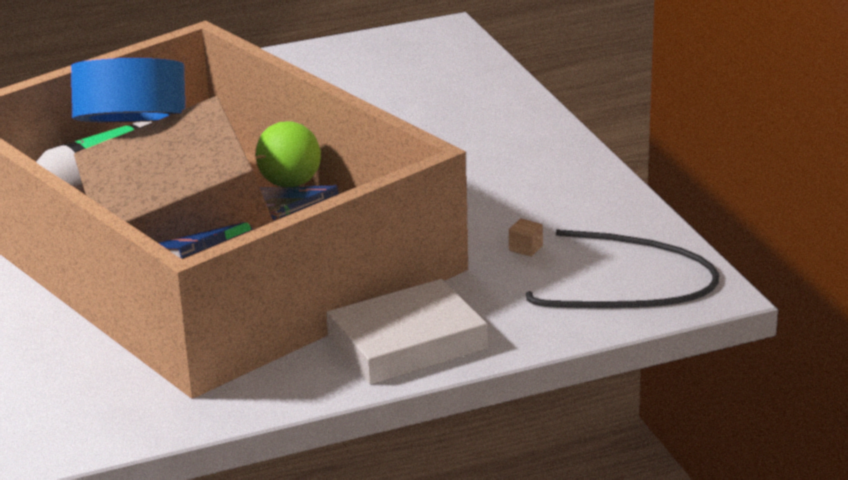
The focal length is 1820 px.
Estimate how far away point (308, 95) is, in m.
1.726
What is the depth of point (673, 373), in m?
2.435
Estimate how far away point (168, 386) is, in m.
1.497
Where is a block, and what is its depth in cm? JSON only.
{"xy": [525, 237], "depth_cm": 165.3}
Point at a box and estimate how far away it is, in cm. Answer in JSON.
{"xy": [407, 331], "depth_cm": 151.1}
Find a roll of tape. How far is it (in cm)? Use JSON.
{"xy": [127, 89], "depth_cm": 164.0}
